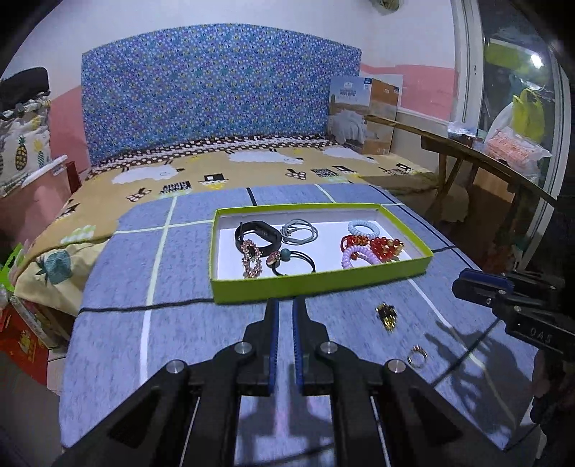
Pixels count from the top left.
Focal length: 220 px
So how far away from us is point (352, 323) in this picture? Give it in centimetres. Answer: 20.1 centimetres
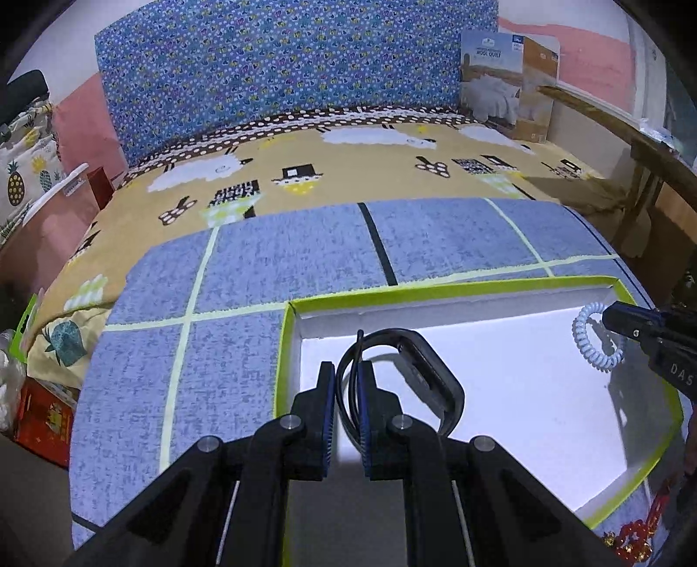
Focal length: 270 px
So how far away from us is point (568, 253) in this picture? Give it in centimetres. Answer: 21.1 centimetres
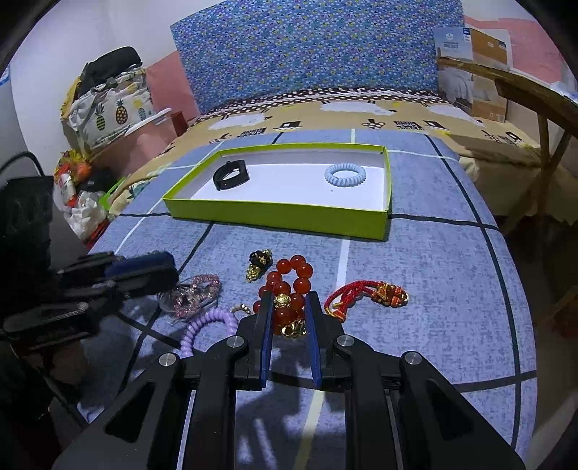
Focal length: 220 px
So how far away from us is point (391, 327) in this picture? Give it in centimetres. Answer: 13.5 centimetres
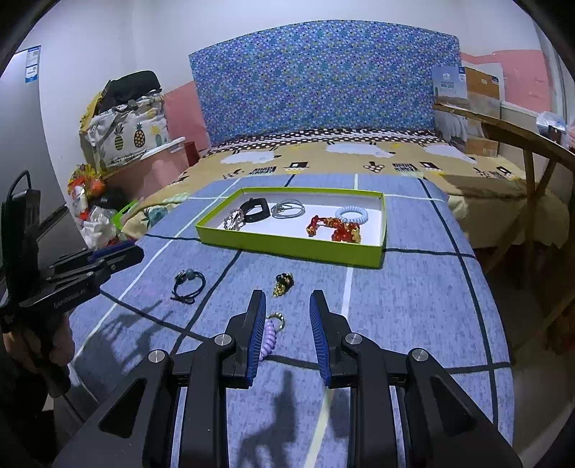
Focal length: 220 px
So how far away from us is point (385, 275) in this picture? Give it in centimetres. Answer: 23.7 centimetres
